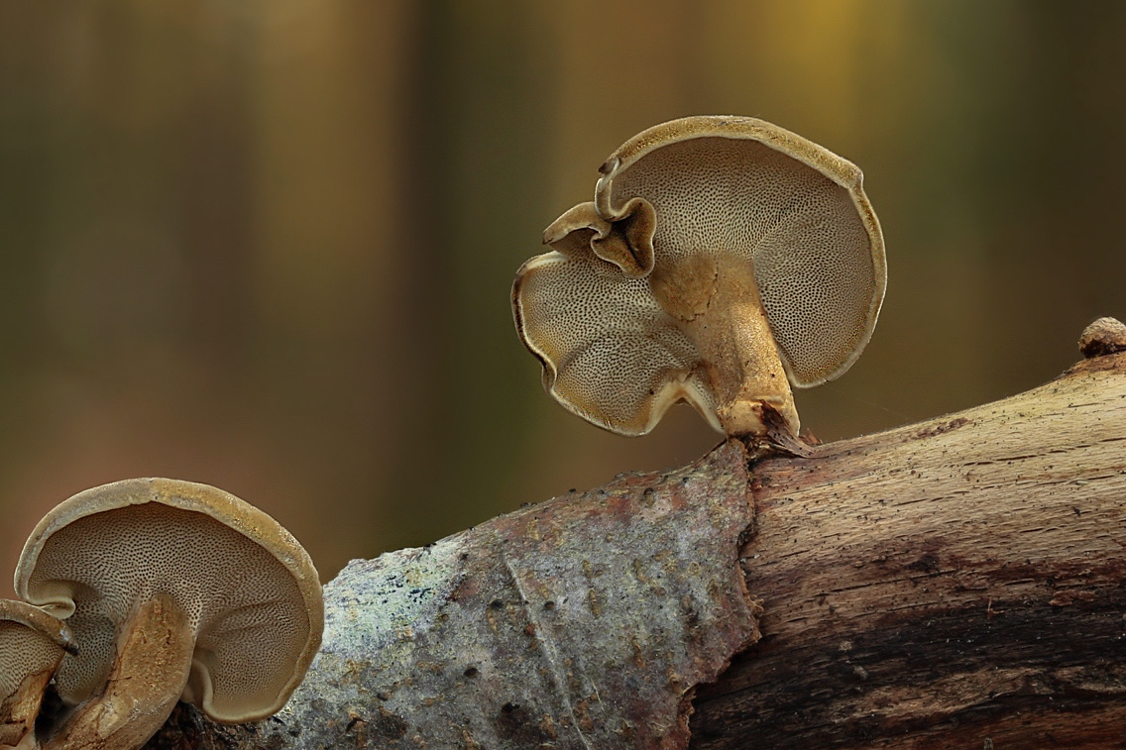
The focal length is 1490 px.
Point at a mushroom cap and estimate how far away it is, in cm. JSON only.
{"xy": [710, 229], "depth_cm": 17.7}
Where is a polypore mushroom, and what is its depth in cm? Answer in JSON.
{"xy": [138, 641], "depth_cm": 14.4}
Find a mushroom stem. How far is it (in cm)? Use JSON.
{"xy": [87, 736], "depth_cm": 13.9}
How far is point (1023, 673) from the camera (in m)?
0.15
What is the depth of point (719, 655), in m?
0.15
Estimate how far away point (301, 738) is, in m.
0.15
